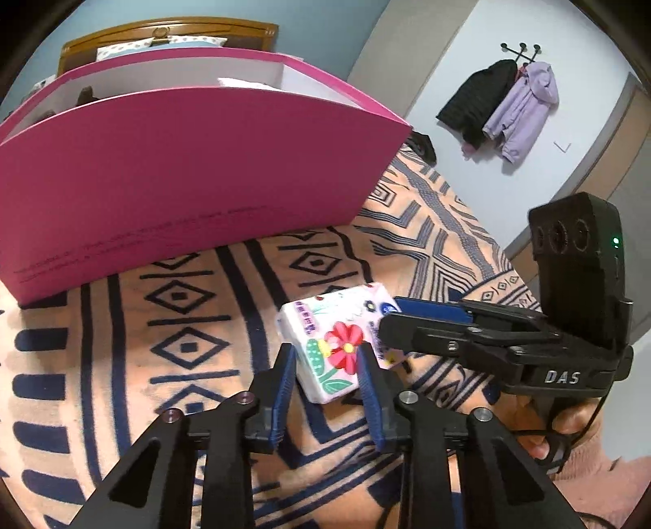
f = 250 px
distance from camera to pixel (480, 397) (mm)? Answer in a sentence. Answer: In this image, the depth of pixel (480, 397) is roughly 165 mm.
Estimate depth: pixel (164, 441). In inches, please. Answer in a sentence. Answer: Pixel (164, 441) has a depth from the camera of 2.0 in.
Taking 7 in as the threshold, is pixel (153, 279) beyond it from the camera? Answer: Nope.
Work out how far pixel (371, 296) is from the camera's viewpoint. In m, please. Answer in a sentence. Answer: From the lens, pixel (371, 296) is about 0.147 m away.
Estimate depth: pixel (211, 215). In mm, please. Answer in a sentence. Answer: The depth of pixel (211, 215) is 129 mm.
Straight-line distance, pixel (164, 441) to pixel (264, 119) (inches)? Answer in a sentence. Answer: Going straight from pixel (164, 441) to pixel (264, 119) covers 5.2 in.
